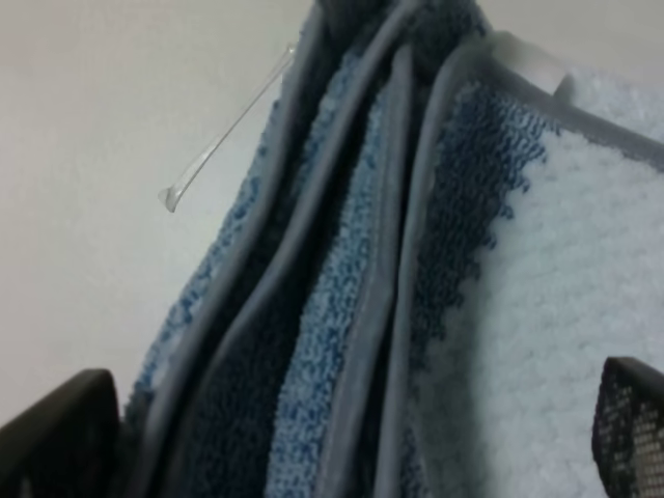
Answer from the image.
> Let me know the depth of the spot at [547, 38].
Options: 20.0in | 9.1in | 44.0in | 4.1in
9.1in
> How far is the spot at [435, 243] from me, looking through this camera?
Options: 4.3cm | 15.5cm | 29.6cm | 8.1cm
15.5cm
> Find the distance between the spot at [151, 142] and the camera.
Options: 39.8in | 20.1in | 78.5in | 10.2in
10.2in
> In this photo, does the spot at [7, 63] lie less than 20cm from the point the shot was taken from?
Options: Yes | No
No
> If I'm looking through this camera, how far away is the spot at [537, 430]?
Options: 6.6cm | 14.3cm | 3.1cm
14.3cm
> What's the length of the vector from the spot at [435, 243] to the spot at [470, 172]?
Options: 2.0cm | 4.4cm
2.0cm
